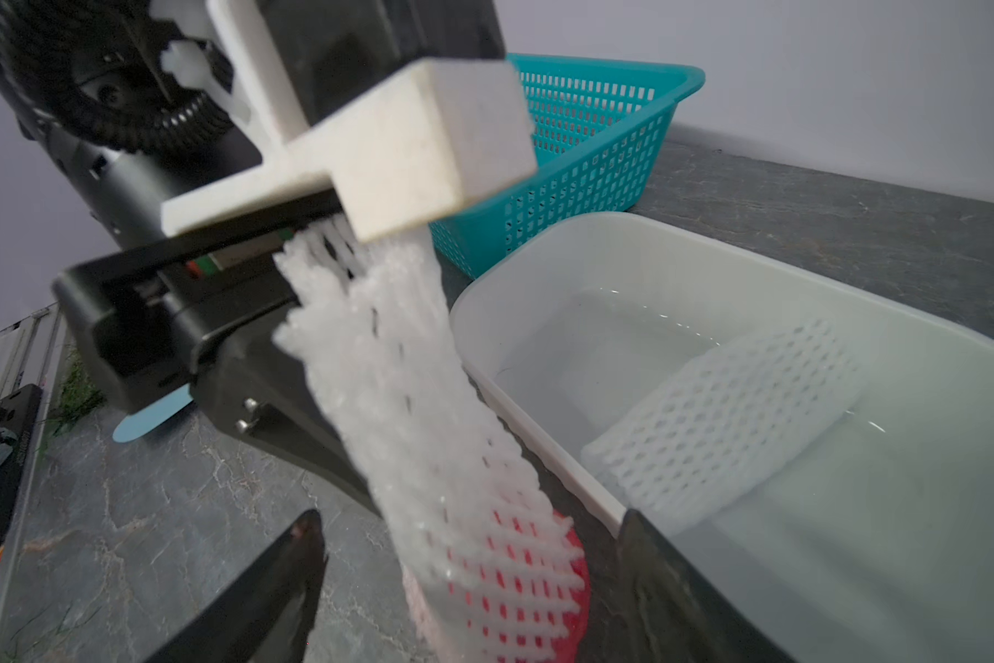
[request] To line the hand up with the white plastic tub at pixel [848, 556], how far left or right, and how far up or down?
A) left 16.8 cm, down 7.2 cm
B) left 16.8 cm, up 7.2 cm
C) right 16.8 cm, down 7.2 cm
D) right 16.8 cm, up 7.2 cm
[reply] C)
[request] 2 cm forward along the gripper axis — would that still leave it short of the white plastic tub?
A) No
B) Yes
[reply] B)
